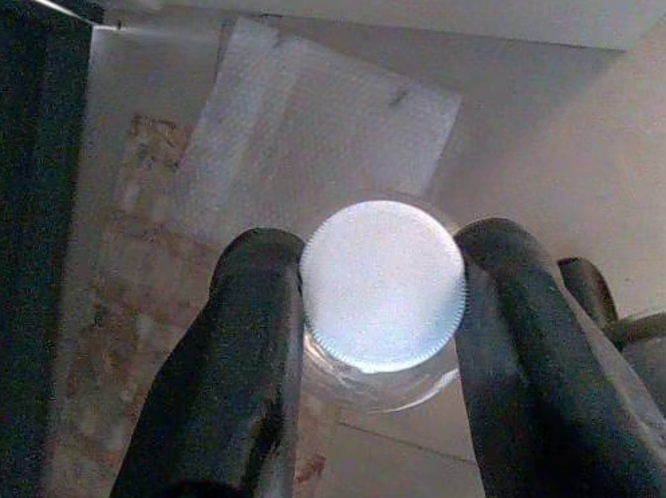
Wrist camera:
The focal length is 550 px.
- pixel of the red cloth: No red cloth visible.
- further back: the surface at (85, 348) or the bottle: The surface at (85, 348).
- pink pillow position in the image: Not in frame.
